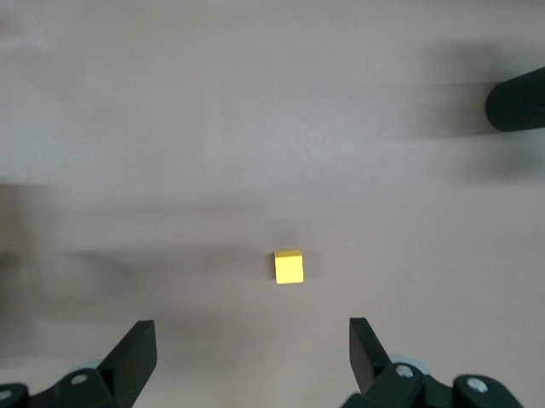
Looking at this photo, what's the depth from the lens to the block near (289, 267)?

In camera coordinates, the block near (289, 267) has a depth of 601 millimeters.

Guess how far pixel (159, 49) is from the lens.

The camera is separated from pixel (159, 49) by 596 millimeters.

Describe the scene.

A small yellow block sits on a plain, pale grey surface with soft shadows. Two black gripper fingers reach in from the bottom edge. A dark, rounded object is partly visible at the upper right.

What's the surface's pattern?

Plain, with soft shadows

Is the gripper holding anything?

No, nothing is between its fingers.

